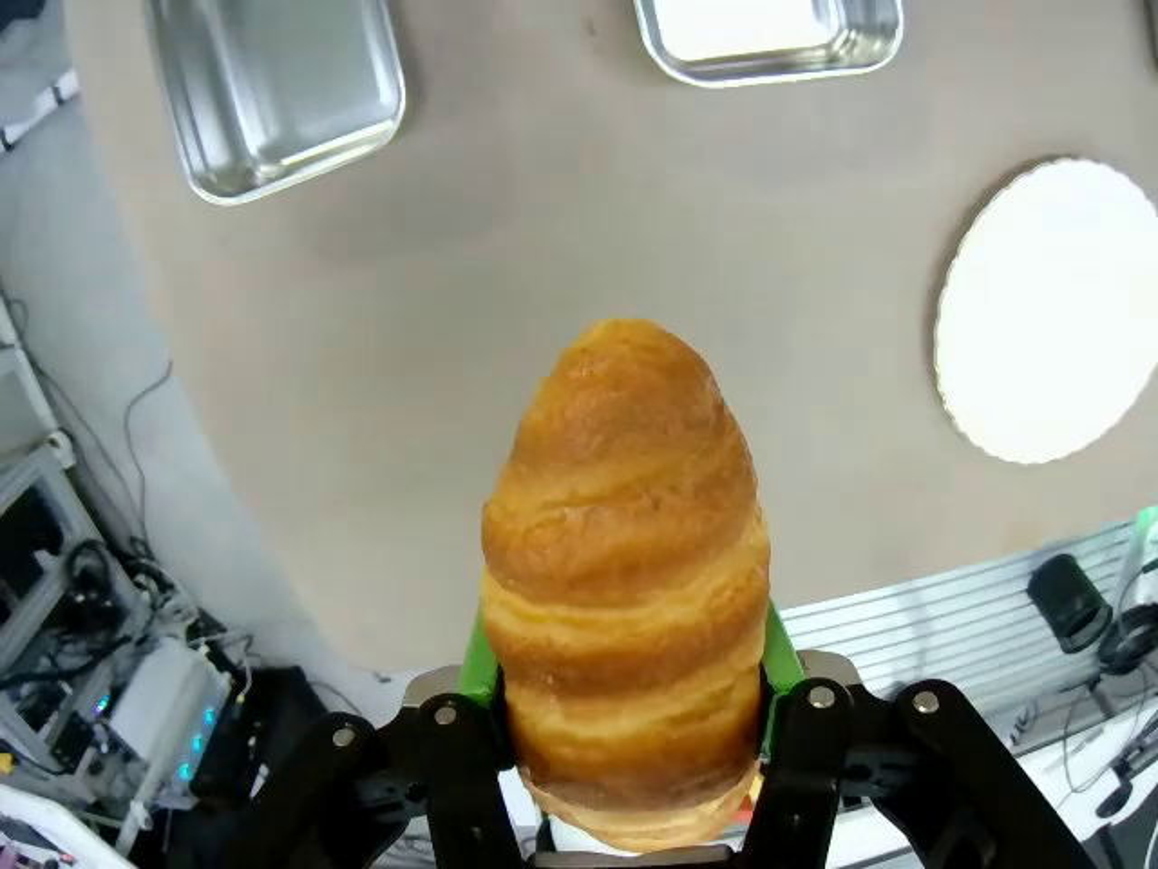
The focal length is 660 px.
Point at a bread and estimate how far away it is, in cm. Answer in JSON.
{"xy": [625, 534], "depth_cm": 9.6}
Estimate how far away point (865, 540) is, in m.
0.465
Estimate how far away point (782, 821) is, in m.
0.074
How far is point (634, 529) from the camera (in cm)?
9.6
